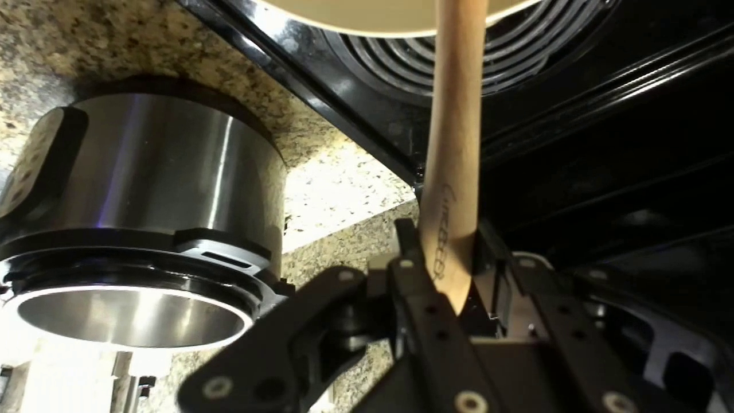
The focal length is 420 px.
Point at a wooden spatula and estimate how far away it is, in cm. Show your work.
Position in the image: (449, 201)
Edge pixels: (428, 154), (479, 157)
Span in the image = √((479 − 428)² + (157 − 154)²) = 51 px
Actual span ≈ 1.9 cm
Distance = focal length × actual span ÷ span in the image = 420 × 1.9 ÷ 51 = 15.6 cm
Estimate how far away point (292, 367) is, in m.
0.089
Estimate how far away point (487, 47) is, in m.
0.320
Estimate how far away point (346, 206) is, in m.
0.629
